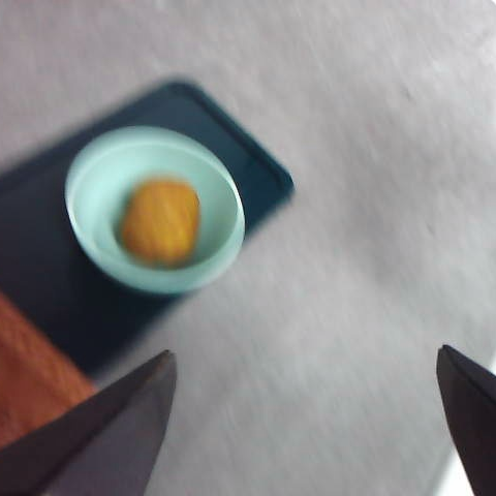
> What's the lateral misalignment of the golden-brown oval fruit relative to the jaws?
11.0cm left.
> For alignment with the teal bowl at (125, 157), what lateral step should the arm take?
14.3cm left.
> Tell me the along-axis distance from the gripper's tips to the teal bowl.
Approx. 26.1cm.
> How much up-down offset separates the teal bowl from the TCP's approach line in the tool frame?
0.9cm up.
